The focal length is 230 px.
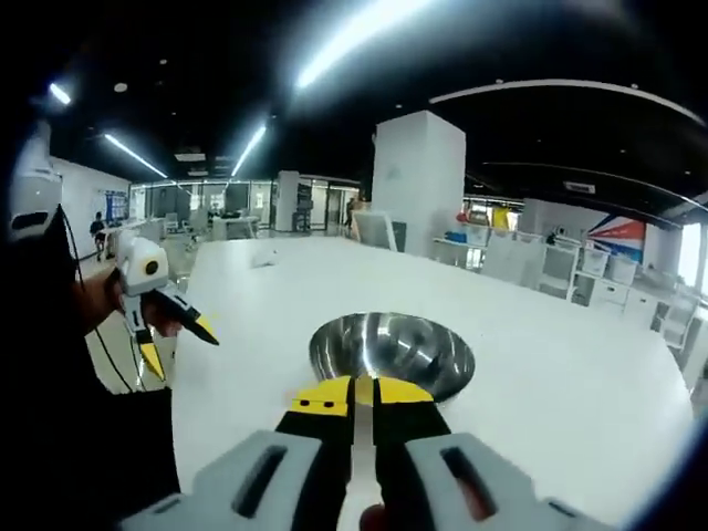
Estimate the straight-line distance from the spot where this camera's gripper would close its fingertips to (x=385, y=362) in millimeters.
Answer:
195

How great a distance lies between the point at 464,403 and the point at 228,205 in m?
7.254

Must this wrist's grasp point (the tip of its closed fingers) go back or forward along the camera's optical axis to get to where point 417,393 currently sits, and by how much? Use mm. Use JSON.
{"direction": "back", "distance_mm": 41}

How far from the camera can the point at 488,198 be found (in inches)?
234.30

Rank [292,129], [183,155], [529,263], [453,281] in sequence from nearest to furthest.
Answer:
1. [453,281]
2. [529,263]
3. [292,129]
4. [183,155]

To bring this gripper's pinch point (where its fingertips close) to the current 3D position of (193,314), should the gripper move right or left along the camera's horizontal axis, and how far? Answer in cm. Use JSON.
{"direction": "left", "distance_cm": 25.4}

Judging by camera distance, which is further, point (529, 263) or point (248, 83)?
point (248, 83)

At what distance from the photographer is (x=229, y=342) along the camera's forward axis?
0.370 m

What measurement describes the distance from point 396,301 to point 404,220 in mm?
2706

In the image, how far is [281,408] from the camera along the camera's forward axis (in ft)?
0.809

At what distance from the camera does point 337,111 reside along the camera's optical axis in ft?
10.558

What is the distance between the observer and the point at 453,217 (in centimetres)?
337.1

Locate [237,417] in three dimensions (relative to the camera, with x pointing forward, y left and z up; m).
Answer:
(0.212, 0.158, -0.187)

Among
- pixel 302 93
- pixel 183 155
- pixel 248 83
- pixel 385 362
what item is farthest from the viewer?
pixel 183 155

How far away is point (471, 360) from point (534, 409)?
0.543ft

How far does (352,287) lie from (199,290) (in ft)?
1.631

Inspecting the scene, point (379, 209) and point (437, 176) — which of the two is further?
point (379, 209)

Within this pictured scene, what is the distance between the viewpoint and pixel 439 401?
0.598 feet

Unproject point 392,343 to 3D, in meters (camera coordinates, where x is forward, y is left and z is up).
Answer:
(0.321, -0.039, -0.110)

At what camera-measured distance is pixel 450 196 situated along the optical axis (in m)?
3.258

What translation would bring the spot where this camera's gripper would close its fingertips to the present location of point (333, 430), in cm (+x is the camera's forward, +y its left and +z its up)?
(-6.7, 2.1, 0.3)

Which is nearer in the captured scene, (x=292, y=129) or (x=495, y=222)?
(x=495, y=222)

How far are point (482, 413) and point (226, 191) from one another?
7.380m

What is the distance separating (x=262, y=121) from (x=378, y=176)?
2.466m

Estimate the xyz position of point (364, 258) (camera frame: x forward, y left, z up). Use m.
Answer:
(1.236, 0.003, 0.043)

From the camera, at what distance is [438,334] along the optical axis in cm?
30.6

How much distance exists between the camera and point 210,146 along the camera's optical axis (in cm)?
423.7
